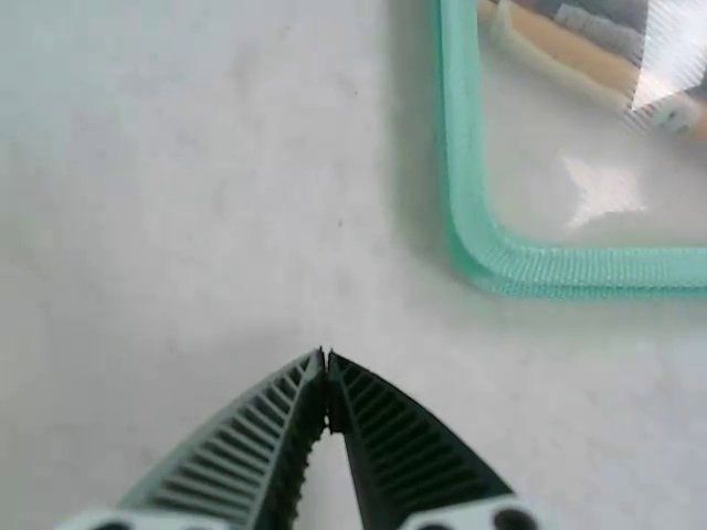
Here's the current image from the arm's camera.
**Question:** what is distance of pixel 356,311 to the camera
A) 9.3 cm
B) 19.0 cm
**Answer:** B) 19.0 cm

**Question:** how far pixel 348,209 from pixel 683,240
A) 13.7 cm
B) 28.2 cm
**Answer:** A) 13.7 cm

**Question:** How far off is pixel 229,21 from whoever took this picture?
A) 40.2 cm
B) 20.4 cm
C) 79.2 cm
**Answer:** B) 20.4 cm

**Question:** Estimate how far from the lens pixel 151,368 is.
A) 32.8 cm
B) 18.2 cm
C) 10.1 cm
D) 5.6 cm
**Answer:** B) 18.2 cm

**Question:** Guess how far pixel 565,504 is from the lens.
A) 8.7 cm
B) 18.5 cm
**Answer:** B) 18.5 cm

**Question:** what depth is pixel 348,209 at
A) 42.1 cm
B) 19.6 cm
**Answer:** B) 19.6 cm

